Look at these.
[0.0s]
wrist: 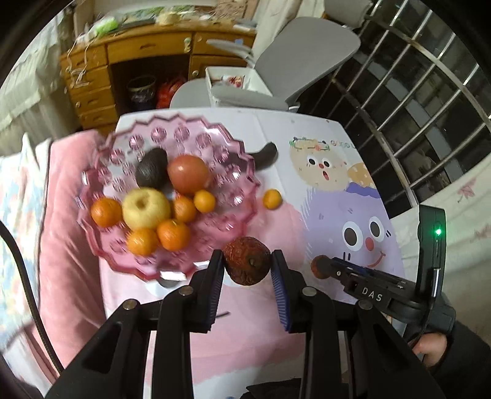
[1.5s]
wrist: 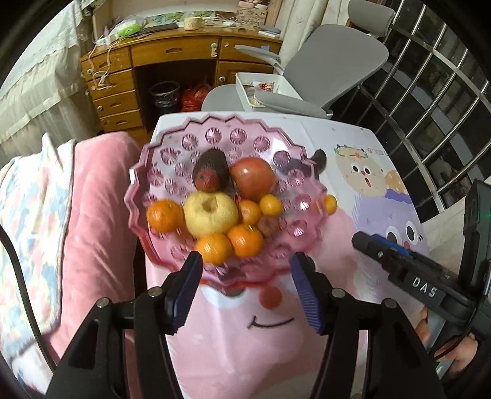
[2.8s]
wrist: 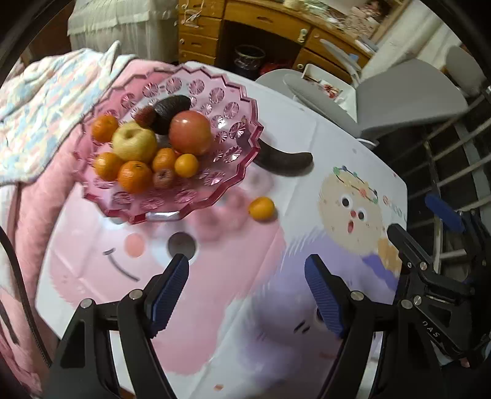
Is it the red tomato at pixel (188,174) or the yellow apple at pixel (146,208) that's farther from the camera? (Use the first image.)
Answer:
the red tomato
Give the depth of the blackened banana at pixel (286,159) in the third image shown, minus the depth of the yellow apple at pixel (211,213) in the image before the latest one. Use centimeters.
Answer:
5.9 centimeters
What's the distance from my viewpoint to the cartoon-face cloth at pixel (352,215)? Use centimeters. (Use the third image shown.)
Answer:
roughly 31.3 centimeters
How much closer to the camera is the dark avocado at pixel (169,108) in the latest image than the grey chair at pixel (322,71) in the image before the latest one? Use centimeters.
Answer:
30.8 centimeters
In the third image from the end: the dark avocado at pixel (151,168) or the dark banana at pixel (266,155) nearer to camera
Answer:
the dark avocado
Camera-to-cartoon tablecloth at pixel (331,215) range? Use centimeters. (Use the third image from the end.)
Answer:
roughly 37.2 centimeters
